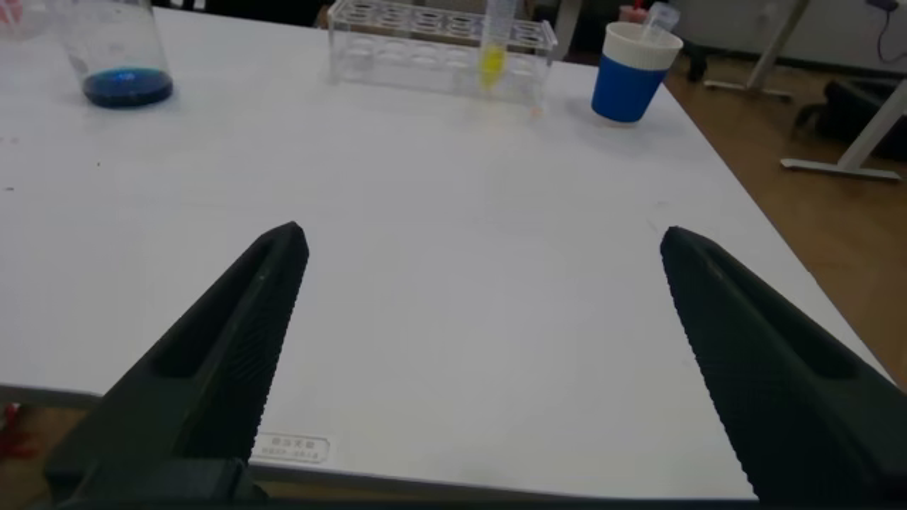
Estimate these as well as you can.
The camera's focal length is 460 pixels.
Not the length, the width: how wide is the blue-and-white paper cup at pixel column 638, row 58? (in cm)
around 6.4 cm
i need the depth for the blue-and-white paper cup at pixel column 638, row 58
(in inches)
around 17.8 in
